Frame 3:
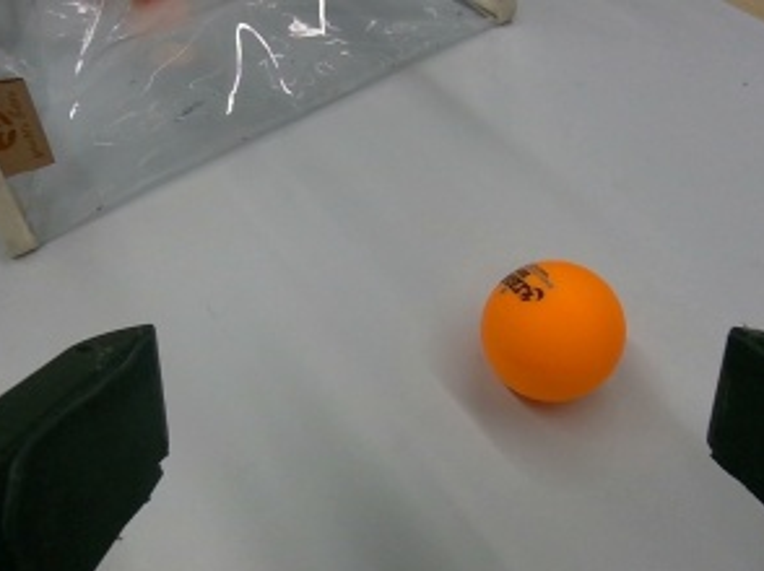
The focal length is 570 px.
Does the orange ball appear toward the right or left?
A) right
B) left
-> A) right
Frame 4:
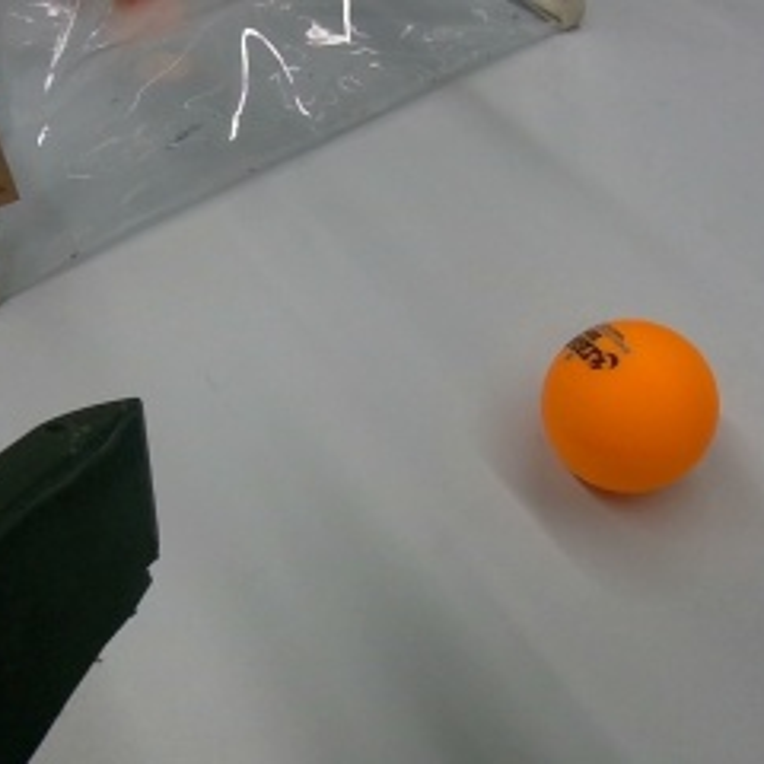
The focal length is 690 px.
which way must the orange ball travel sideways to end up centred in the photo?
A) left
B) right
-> A) left
